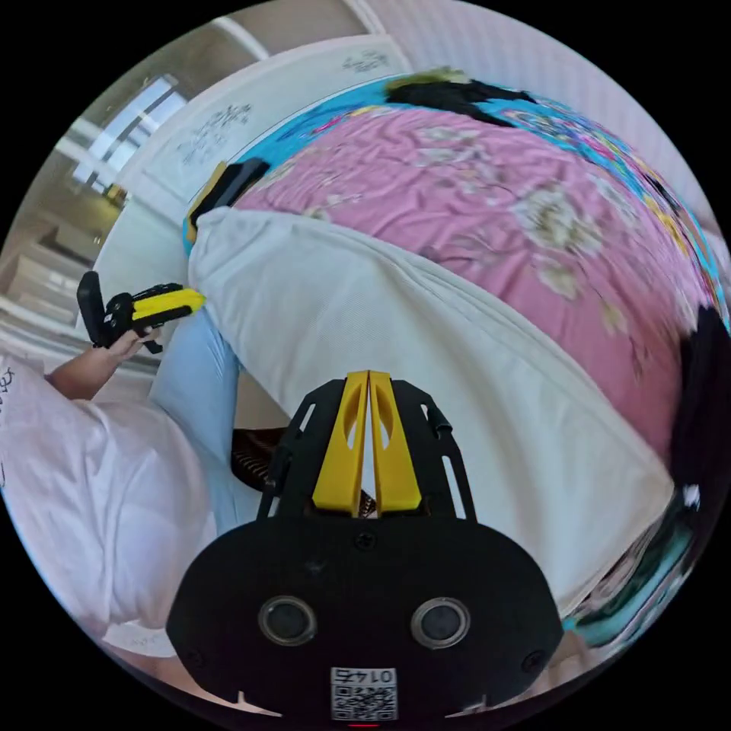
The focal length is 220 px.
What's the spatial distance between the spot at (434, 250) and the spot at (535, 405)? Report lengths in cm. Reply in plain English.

Approximately 22.5 cm.

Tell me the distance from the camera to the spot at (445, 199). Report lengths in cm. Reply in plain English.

Roughly 26.2 cm from the viewpoint.

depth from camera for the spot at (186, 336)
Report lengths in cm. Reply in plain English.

37.2 cm from the camera.

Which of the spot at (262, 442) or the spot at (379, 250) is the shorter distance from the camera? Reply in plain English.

The spot at (379, 250) is the nearer one.

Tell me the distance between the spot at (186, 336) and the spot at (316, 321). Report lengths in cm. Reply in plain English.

Estimated: 33.1 cm.

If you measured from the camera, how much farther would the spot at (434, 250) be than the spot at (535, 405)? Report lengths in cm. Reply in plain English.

Looks like 6.7 cm.

